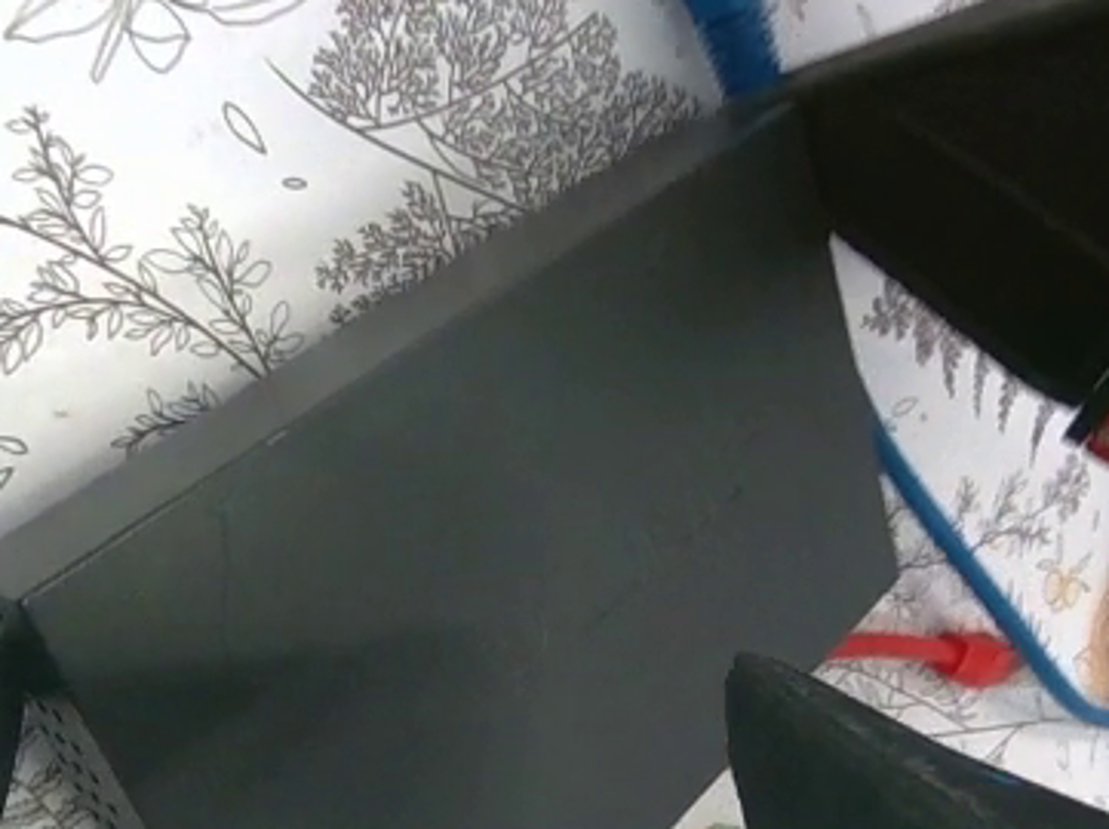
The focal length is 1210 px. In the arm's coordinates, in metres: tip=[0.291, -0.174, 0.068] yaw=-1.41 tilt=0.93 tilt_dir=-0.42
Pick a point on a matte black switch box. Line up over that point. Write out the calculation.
Matte black switch box: at (382, 646)
Going straight down, the gripper lands at: (323, 664)
Offset right in the picture ≈ 0.009 m
Offset up in the picture ≈ 0.002 m
Picture right, in the arm's axes = (cos(yaw), sin(yaw)) = (cos(-1.41), sin(-1.41)) = (0.160, -0.987)
Picture up, in the arm's axes = (-sin(yaw), cos(yaw)) = (0.987, 0.160)
Move = offset right × picture right + offset up × picture up = 0.009 × (0.160, -0.987) + 0.002 × (0.987, 0.160) = (0.003, -0.009) m
Goal = tip + move = (0.291, -0.174) + (0.003, -0.009) = (0.294, -0.183) m
Length of the move = √(0.003² + (-0.009)²) = 0.009 m
Already lined up (within 0.02 m)? 0.009 < 0.02, so yes
